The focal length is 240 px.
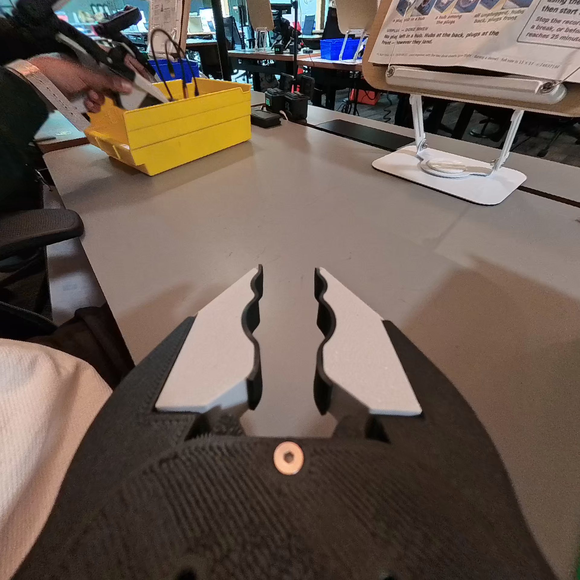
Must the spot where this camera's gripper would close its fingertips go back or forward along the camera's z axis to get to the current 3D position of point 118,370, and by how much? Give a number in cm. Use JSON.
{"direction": "forward", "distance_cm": 11.4}

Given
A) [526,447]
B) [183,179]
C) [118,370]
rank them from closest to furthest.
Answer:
[526,447] → [118,370] → [183,179]

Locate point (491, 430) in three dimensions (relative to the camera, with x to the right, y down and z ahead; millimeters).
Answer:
(139, 96, 168)

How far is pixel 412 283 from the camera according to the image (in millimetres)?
263

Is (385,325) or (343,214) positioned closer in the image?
(385,325)

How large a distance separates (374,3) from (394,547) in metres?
2.30

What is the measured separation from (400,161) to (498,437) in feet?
1.57

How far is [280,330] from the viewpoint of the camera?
0.23 metres

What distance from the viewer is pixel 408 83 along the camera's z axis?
348 mm

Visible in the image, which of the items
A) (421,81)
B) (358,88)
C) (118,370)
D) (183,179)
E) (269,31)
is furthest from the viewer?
(269,31)

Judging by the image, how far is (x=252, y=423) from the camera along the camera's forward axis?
0.17m

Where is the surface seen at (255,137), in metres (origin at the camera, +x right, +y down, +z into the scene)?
(-0.085, -0.376, 0.601)

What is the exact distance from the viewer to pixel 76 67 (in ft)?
1.21

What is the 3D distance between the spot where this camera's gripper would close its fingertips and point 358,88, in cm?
217.9

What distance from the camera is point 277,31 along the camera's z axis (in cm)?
237.5

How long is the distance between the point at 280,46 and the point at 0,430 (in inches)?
114.98

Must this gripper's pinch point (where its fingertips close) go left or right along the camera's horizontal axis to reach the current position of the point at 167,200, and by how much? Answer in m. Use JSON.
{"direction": "left", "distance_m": 0.199}

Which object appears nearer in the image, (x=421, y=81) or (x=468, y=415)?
(x=468, y=415)

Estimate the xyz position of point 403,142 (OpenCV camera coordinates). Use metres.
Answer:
(0.262, -0.341, 0.562)

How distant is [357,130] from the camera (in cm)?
63.2

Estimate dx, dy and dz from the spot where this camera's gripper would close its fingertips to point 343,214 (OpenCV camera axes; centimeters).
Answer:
(7.8, -9.8, 20.7)

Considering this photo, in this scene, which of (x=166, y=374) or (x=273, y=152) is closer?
(x=166, y=374)

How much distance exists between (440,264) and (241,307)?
0.886 ft

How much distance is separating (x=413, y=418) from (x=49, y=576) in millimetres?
74

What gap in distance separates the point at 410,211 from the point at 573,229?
0.20 meters

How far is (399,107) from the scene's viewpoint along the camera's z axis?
6.954ft

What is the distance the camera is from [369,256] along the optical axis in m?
0.29
